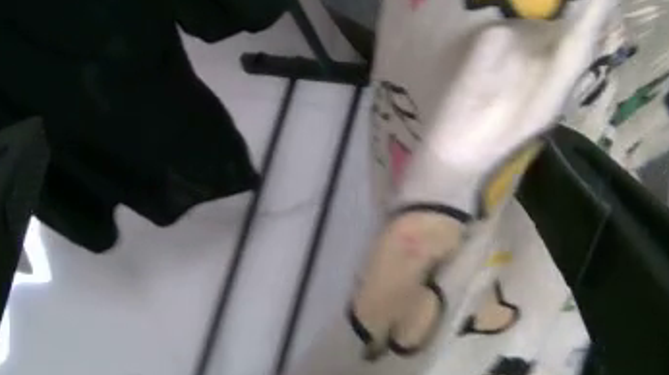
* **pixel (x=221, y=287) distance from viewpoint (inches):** 46.7
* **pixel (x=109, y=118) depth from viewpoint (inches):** 24.6
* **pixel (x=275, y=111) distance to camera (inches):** 51.1
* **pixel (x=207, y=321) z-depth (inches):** 45.9
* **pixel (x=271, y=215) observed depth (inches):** 47.9
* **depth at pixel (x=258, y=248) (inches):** 47.1
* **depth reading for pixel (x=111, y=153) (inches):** 26.3
